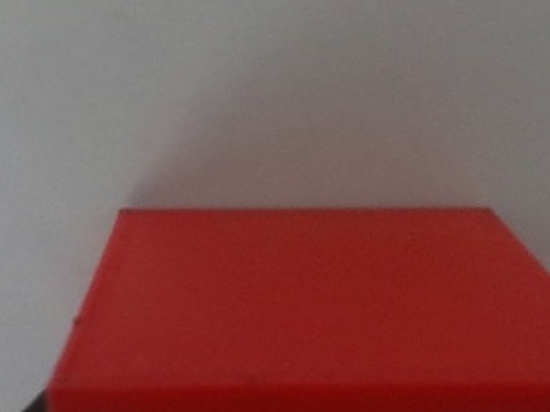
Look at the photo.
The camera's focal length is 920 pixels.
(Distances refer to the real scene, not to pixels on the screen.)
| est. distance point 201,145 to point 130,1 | 22 mm |
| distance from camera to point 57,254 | 133 mm |
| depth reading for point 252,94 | 127 mm |
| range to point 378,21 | 125 mm |
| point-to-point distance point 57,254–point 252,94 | 37 mm |
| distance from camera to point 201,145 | 129 mm |
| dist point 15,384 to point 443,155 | 73 mm |
